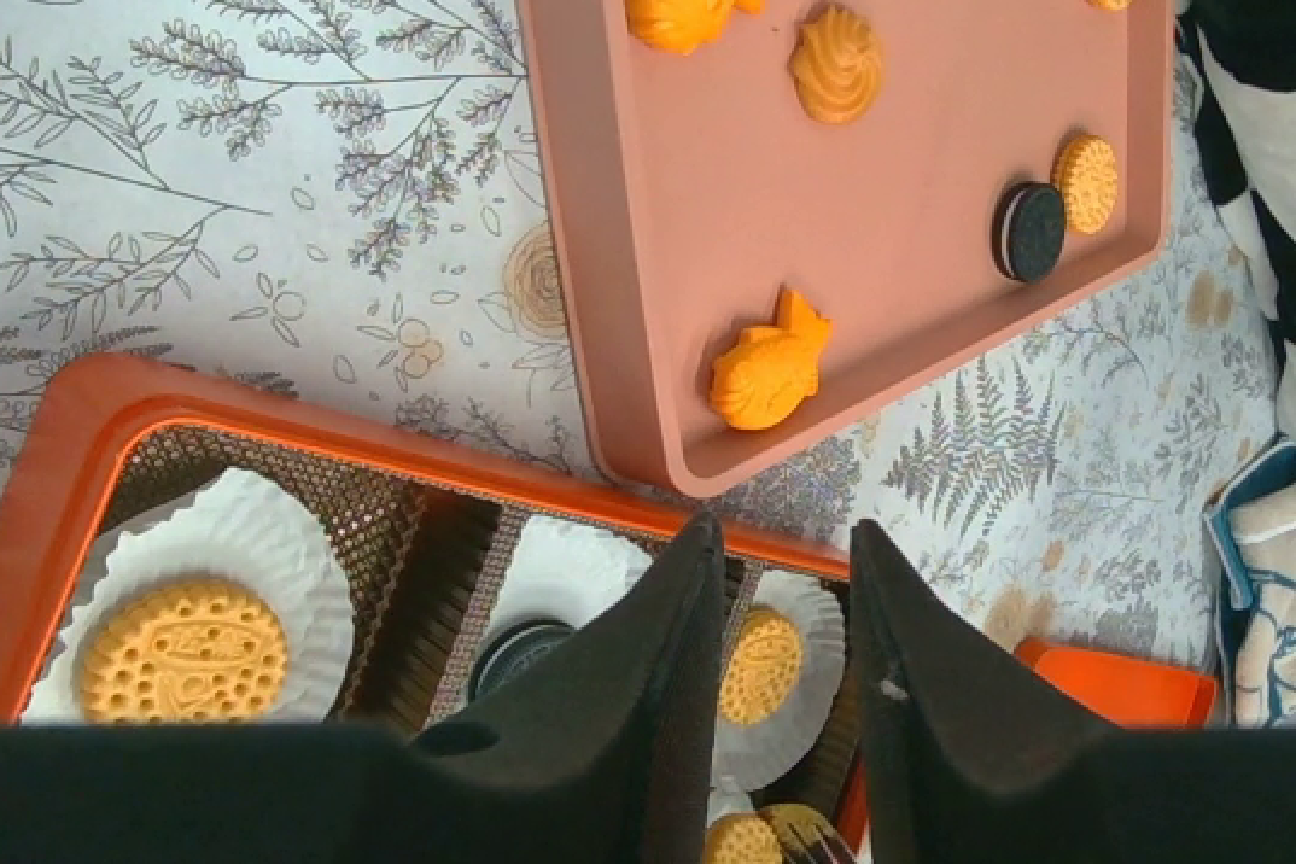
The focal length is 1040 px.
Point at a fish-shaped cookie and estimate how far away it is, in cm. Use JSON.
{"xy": [766, 372], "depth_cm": 36.7}
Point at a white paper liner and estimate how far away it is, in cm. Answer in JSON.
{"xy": [232, 532], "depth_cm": 27.5}
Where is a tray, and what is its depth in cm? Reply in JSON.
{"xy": [725, 199], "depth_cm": 36.0}
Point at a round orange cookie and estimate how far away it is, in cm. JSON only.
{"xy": [184, 657], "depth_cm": 26.8}
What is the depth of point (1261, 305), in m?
0.767
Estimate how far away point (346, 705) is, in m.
0.307
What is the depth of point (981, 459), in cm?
54.5
